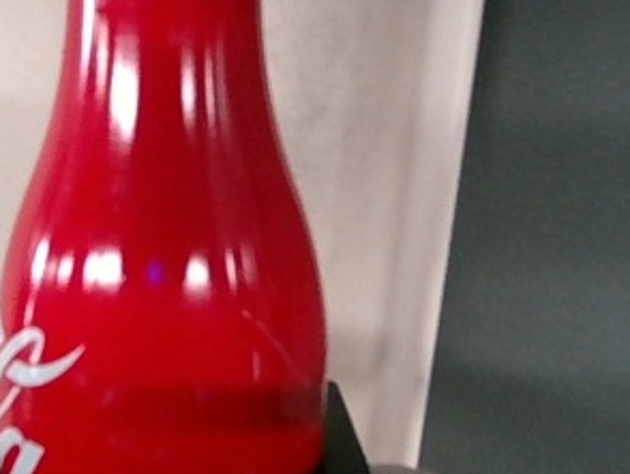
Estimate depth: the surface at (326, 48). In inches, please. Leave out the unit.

7.3

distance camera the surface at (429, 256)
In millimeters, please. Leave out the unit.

196

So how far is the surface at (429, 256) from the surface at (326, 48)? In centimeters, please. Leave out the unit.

5.3

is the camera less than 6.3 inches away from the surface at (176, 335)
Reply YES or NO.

YES.

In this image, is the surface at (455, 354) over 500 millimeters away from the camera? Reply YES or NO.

NO.

